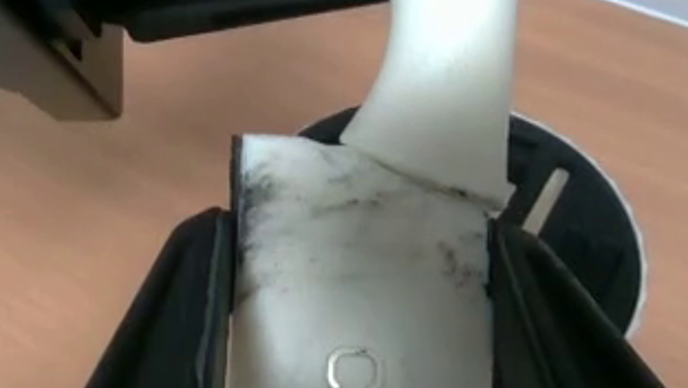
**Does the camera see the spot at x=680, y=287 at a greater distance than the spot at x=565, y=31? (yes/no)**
no

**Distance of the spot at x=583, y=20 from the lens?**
approx. 68.0 cm

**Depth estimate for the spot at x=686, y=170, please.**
approx. 57.4 cm

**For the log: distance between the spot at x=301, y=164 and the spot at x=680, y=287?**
approx. 43.3 cm

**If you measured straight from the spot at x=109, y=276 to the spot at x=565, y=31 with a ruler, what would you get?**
approx. 45.8 cm

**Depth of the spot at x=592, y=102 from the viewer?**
approx. 63.3 cm

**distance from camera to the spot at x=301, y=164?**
approx. 13.9 cm

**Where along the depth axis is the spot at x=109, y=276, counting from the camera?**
approx. 50.6 cm

